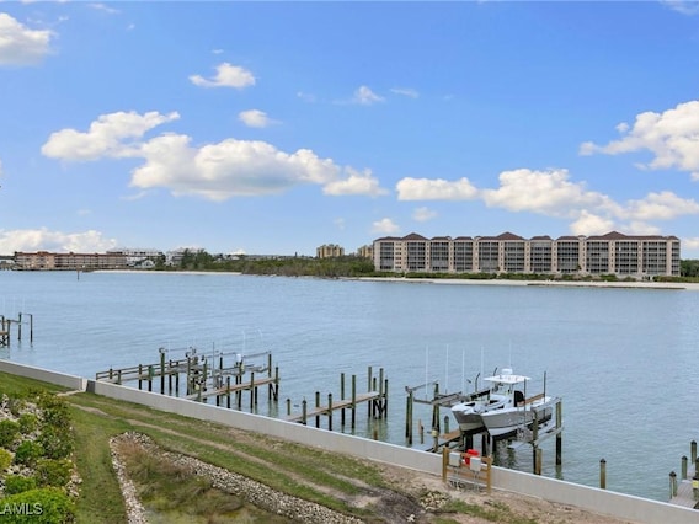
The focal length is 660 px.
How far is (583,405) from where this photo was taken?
39350 millimetres

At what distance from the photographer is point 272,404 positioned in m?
38.5

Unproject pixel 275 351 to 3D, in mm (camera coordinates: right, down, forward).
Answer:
(-6724, 8084, 59648)

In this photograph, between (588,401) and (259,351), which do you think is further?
(259,351)

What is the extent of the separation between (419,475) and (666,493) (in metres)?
10.4

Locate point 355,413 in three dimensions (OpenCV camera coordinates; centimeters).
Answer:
(28, 776, 3362)

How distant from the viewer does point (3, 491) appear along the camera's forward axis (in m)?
16.3

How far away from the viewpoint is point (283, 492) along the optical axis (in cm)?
1969

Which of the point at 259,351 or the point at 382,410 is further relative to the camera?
the point at 259,351

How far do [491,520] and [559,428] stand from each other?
10.6 m

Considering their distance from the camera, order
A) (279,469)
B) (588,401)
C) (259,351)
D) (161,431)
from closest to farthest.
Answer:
1. (279,469)
2. (161,431)
3. (588,401)
4. (259,351)

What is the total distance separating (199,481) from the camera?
68.5ft

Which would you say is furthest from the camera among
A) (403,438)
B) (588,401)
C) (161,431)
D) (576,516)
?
(588,401)

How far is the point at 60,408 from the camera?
74.9ft

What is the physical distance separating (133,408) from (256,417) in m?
6.92

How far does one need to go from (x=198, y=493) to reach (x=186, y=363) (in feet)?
82.4

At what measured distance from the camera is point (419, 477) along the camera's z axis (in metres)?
21.1

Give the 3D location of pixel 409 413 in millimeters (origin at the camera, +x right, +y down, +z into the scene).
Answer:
(2729, 6954, 30128)

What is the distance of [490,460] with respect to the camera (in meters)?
20.2

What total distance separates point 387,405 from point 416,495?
16.4 metres

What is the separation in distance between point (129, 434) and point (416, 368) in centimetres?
2954

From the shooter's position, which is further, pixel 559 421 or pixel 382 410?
pixel 382 410

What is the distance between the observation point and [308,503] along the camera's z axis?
18.9 metres
